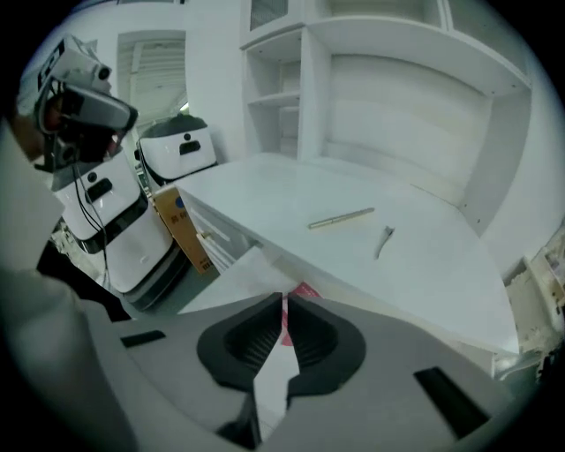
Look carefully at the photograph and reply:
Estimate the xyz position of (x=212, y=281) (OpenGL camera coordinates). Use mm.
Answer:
(-534, -408, -887)

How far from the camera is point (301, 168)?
443 mm

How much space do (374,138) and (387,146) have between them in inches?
2.44

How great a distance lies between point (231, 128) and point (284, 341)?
4.128 ft

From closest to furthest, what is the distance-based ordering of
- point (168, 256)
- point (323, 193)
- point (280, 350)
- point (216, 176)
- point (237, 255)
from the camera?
point (280, 350) → point (323, 193) → point (237, 255) → point (216, 176) → point (168, 256)

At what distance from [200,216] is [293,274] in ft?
1.030

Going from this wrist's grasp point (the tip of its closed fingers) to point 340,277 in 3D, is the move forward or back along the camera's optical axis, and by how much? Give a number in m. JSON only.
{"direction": "forward", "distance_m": 0.034}

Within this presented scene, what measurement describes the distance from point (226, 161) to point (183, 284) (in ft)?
3.677

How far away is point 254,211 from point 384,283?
22.4 cm

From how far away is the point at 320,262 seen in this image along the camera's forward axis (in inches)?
6.18

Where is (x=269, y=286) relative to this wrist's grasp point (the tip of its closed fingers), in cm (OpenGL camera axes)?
(-2.2, -7.0, -15.4)

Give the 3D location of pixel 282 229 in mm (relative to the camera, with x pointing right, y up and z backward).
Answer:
(-3, -4, -201)

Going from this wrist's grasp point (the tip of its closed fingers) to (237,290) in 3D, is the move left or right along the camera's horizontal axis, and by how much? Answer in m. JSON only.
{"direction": "left", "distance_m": 0.076}

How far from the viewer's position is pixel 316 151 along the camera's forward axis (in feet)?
1.766

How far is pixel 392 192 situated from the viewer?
0.325 metres

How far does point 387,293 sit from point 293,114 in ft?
2.648

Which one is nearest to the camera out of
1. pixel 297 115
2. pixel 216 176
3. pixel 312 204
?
pixel 312 204

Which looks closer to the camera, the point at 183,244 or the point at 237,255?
the point at 237,255

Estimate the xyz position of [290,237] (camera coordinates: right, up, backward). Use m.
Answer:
(0.009, -0.015, -0.189)

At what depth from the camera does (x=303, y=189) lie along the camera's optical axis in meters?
0.307

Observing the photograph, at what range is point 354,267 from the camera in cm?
15.0

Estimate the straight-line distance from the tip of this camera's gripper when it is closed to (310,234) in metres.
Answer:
0.107

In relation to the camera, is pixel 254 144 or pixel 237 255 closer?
pixel 237 255

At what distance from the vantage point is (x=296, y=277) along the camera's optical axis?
0.277m

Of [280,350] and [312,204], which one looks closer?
[280,350]

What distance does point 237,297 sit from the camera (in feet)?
0.734

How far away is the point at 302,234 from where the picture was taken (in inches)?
7.62
